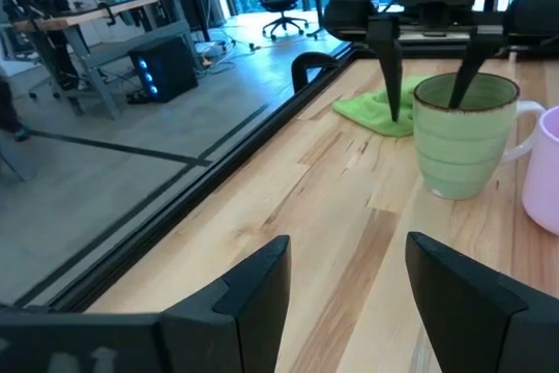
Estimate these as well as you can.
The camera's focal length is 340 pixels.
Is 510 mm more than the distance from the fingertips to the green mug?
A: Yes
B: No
A
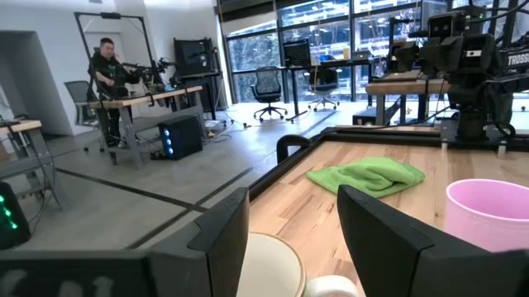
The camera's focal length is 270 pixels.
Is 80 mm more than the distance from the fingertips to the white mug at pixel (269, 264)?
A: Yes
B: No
B
